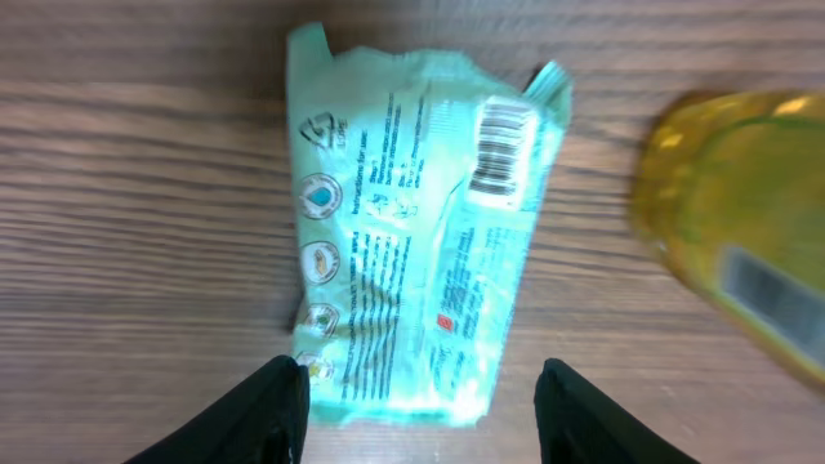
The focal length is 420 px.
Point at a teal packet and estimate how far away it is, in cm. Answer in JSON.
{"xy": [426, 143], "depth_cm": 10.7}
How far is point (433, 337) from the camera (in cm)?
12.8
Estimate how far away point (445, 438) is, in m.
0.196
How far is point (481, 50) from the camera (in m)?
0.122
